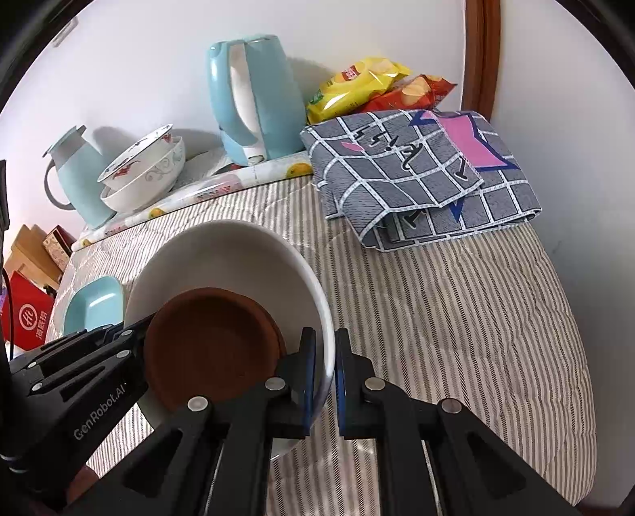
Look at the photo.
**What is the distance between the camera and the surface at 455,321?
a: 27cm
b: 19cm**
b

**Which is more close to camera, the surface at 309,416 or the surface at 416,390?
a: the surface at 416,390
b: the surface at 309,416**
b

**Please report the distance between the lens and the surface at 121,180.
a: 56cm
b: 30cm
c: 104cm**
b

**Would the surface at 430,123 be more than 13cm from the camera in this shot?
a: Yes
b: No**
a

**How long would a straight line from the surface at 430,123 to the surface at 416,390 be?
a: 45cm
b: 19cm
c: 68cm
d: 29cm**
d

